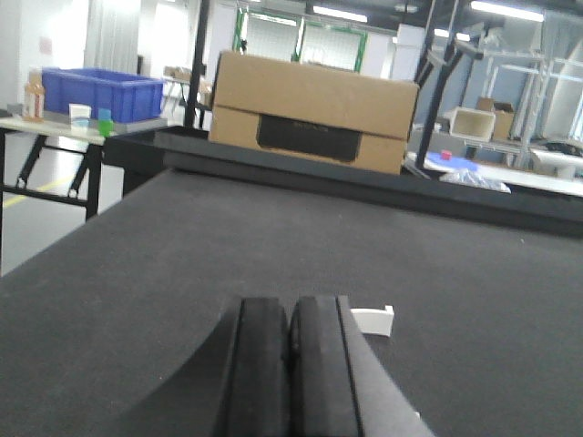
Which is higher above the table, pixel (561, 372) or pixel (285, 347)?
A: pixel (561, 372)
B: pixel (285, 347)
B

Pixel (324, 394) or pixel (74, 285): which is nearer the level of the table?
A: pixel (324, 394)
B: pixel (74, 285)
B

